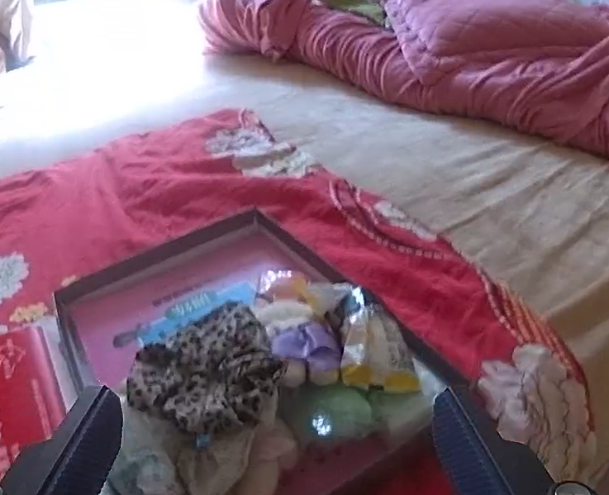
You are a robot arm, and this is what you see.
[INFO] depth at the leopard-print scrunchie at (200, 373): 29 cm
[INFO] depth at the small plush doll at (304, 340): 32 cm
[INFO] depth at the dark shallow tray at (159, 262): 49 cm
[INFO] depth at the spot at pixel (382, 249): 49 cm
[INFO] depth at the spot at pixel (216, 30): 118 cm
